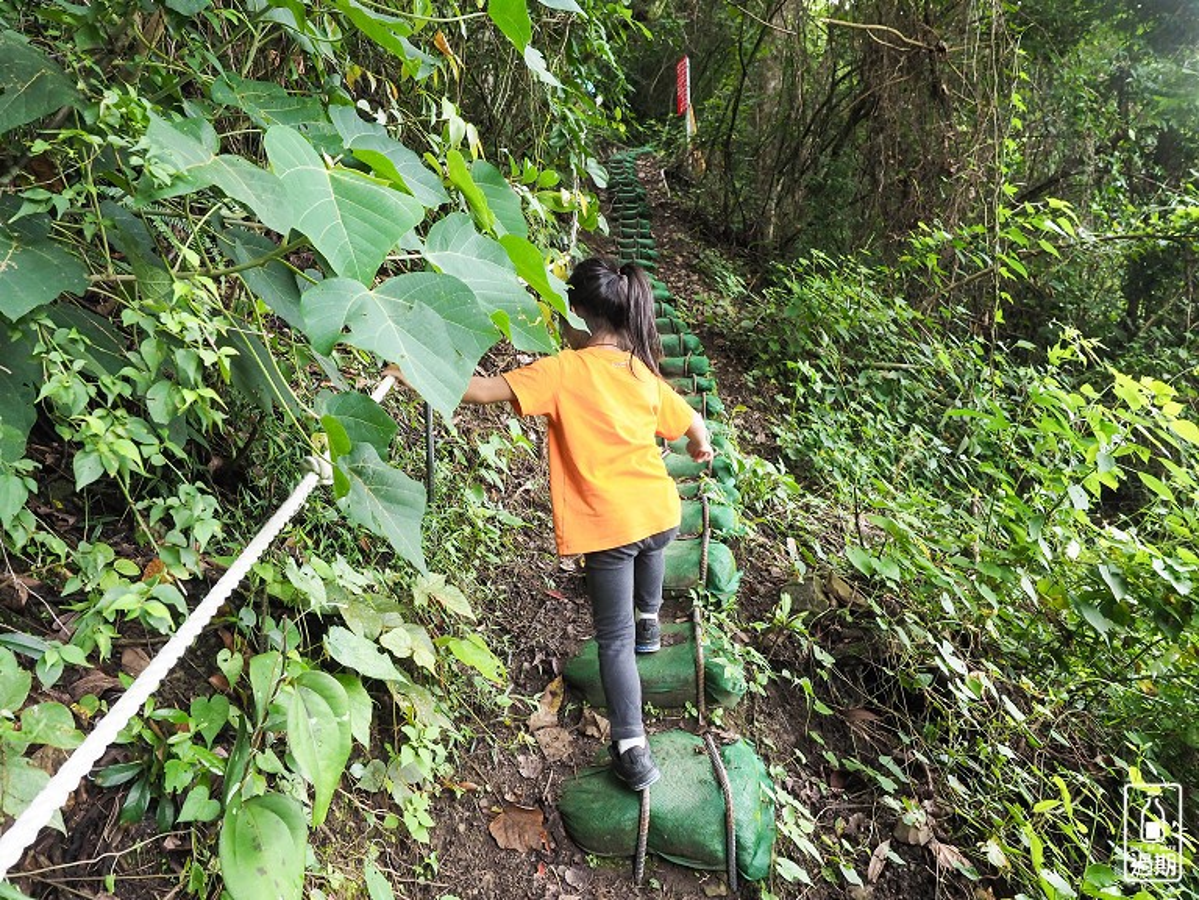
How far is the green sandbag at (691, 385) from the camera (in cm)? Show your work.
Opposite edges: (672, 386), (715, 383)
Actual size ≈ 26.9 cm
Apparent size = √((715 − 672)² + (386 − 383)²) = 43 px
Focal length ≈ 700 px
Depth = focal length × actual size / apparent size = 700 × 26.9 / 43 = 437.9 cm
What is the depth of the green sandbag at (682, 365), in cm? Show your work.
Opposite edges: (660, 367), (709, 364)
Actual size ≈ 31.6 cm
Apparent size = √((709 − 660)² + (367 − 364)²) = 49 px
Depth = focal length × actual size / apparent size = 700 × 31.6 / 49 = 451.4 cm
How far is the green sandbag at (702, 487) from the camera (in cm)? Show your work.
Opposite edges: (677, 486), (739, 494)
Actual size ≈ 28.9 cm
Apparent size = √((739 − 677)² + (494 − 486)²) = 63 px
Depth = focal length × actual size / apparent size = 700 × 28.9 / 63 = 321.1 cm
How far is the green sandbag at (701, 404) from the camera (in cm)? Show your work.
Opposite edges: (683, 395), (723, 414)
Actual size ≈ 26.0 cm
Apparent size = √((723 − 683)² + (414 − 395)²) = 44 px
Depth = focal length × actual size / apparent size = 700 × 26.0 / 44 = 413.6 cm
